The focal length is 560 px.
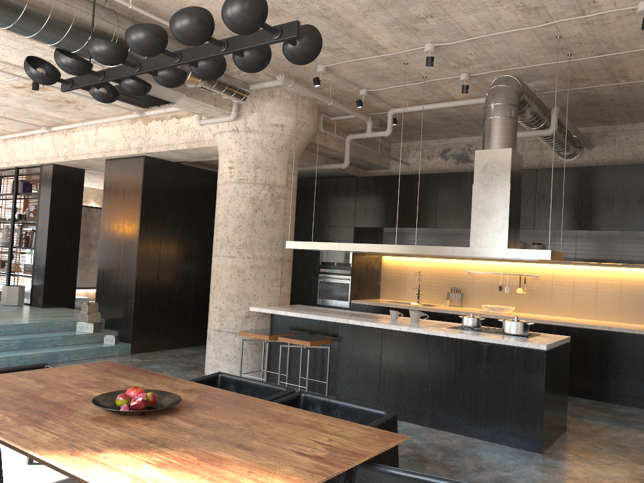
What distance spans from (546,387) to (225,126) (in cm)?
474

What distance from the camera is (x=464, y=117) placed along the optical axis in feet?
26.9

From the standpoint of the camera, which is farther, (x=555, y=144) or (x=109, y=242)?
(x=109, y=242)

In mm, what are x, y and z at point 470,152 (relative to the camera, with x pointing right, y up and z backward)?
(2487, 1488, -9326)

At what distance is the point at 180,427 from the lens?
2580mm

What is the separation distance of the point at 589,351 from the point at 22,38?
7.19m

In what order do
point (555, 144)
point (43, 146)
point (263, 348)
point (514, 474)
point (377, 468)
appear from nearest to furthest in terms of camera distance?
1. point (377, 468)
2. point (514, 474)
3. point (263, 348)
4. point (555, 144)
5. point (43, 146)

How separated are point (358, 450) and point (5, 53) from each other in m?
6.05

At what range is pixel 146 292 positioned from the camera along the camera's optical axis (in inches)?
339

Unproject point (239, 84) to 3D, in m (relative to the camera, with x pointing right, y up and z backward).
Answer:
(-0.90, 1.72, -6.12)

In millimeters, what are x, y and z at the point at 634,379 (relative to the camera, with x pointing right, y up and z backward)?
(3848, -1698, -6860)

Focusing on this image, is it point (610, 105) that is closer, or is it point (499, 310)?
point (610, 105)

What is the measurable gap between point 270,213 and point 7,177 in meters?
7.97

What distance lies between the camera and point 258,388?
3712mm

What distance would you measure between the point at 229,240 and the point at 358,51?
2814 mm

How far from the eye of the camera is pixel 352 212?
369 inches

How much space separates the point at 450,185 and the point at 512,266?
5.51 ft

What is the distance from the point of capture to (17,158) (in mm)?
10489

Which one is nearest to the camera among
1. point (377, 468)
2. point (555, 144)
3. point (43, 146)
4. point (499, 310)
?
point (377, 468)

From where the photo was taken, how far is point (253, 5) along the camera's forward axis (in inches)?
86.2

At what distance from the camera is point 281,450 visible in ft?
7.70

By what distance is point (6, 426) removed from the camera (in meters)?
2.44

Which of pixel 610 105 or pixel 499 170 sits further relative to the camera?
pixel 610 105
